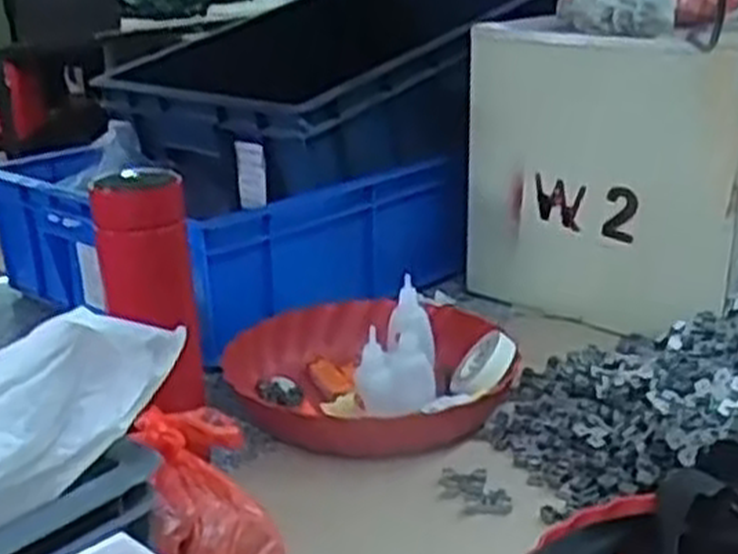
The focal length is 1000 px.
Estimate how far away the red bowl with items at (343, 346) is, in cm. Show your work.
Edge pixels: (220, 365), (521, 365)
Actual span ≈ 24.9 cm
Span in pixels = 521 - 220 = 301 px
Depth = focal length × actual span / span in pixels = 1000 × 24.9 / 301 = 82.7 cm
